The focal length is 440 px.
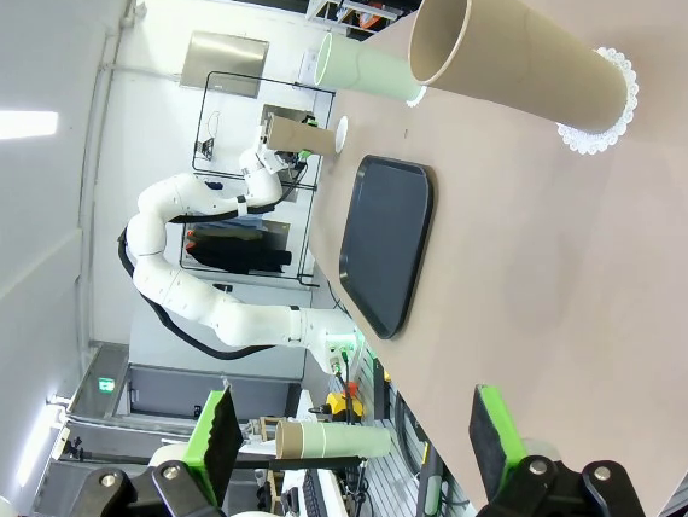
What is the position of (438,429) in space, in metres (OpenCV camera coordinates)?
(0.113, 0.202, 0.481)

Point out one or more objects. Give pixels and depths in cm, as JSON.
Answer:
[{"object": "glaring ceiling lamp", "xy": [21, 125], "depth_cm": 221.1}]

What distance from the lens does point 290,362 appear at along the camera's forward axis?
16.084 ft

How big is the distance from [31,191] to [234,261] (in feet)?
7.20

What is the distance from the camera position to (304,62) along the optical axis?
4093 mm

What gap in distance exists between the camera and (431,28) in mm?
290

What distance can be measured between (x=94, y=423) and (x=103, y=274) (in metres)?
1.62

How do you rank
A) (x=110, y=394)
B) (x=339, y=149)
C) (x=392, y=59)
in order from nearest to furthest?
(x=392, y=59) < (x=339, y=149) < (x=110, y=394)

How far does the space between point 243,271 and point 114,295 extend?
1.49m

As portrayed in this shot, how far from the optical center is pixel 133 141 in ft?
12.82

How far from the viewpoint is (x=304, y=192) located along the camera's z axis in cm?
438.6

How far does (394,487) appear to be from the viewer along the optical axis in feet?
2.84

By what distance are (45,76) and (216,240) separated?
7.717 feet

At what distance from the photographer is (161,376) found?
179.29 inches

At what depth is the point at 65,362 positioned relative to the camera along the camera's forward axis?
3.65m

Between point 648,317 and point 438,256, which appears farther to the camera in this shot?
point 438,256

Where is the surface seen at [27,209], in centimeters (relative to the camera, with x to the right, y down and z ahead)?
(-228.7, -37.9, 255.6)

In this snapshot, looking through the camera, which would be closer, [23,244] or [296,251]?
[23,244]
